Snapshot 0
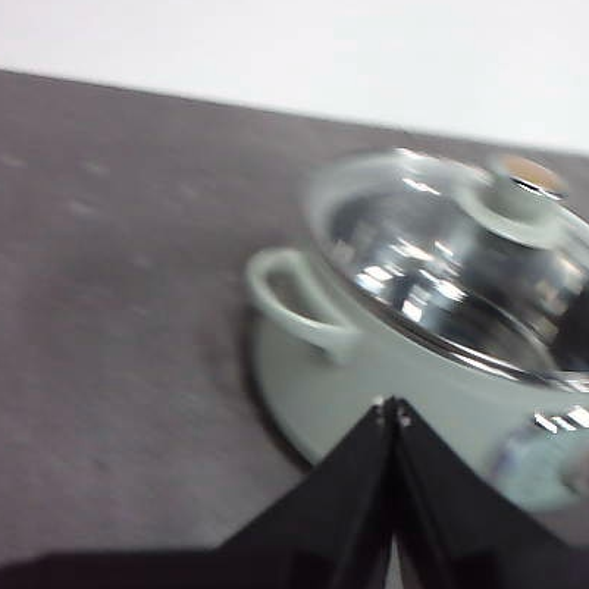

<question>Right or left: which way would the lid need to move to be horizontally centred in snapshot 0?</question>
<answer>left</answer>
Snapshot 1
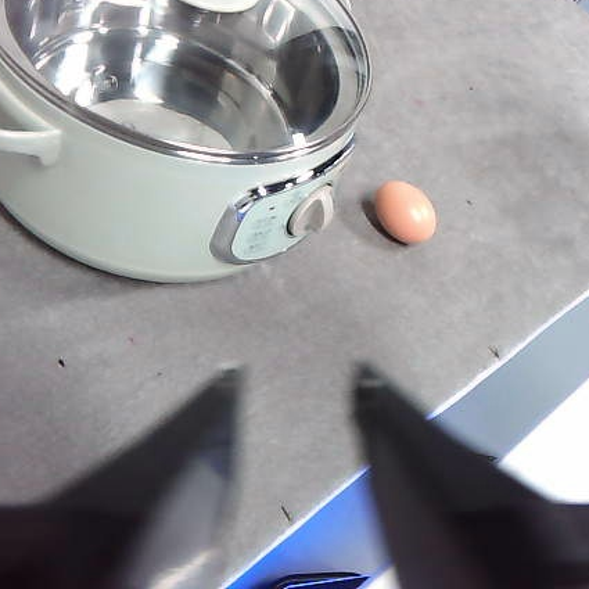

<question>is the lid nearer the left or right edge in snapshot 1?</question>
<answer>left</answer>
